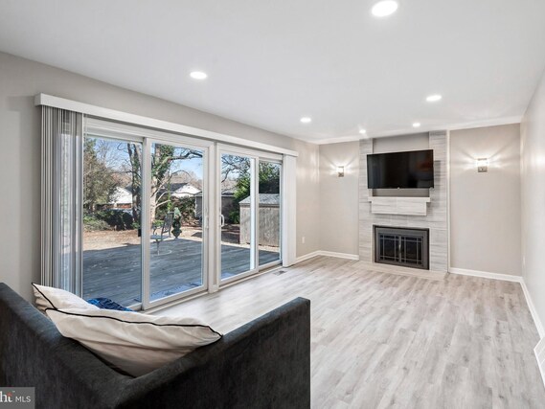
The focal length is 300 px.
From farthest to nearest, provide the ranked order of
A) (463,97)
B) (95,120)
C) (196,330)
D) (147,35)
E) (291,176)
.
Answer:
(291,176) → (463,97) → (95,120) → (147,35) → (196,330)

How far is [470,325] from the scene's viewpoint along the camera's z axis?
3073mm

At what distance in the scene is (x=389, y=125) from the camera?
4890mm

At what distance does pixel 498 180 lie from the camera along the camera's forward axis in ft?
15.4

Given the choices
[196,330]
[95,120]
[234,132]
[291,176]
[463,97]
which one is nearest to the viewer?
[196,330]

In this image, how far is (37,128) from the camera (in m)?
2.51

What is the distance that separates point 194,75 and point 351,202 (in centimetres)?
430

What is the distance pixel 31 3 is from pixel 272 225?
14.3 ft

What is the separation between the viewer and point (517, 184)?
180 inches

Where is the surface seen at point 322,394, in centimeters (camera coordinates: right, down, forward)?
(34, 130, 205)

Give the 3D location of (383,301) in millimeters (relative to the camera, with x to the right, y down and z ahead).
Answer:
(1417, 1232, 3797)

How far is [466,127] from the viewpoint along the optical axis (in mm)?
4903

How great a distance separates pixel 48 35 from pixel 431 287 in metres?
5.09

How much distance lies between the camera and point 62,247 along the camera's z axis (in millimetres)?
2568

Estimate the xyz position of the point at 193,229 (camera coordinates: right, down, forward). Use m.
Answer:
(-1.06, 0.33, 3.99)

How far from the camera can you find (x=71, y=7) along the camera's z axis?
182cm

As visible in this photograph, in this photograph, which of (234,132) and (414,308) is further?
(234,132)

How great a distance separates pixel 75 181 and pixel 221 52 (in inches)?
67.0

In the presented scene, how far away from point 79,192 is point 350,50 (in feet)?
8.55

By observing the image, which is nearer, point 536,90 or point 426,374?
point 426,374

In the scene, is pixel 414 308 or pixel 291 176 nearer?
pixel 414 308

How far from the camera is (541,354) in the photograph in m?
2.40

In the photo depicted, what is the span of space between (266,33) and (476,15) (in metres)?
1.36
